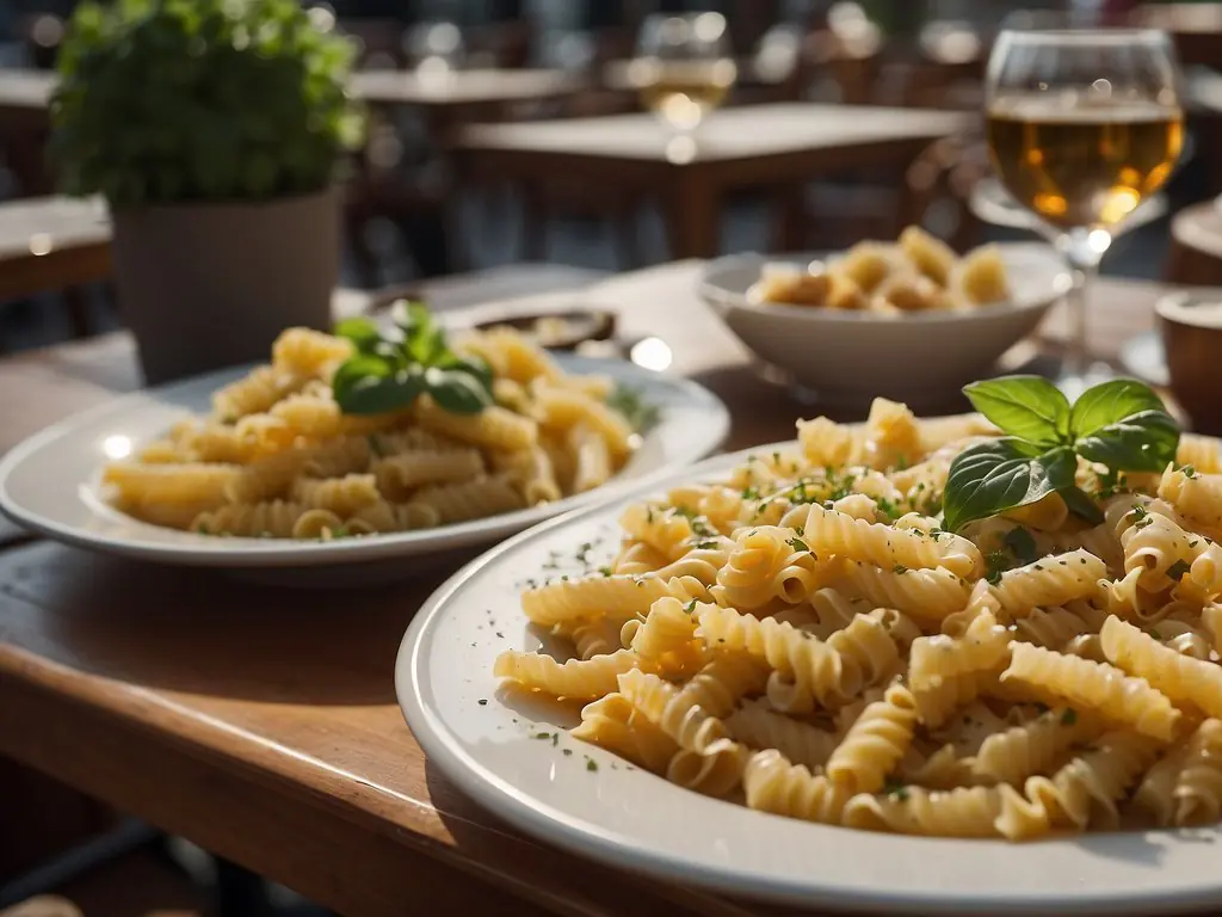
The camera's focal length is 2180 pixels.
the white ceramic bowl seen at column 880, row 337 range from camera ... 85.6cm
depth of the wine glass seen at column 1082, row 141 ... 85.8cm
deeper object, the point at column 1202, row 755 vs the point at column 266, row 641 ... The point at column 266, row 641
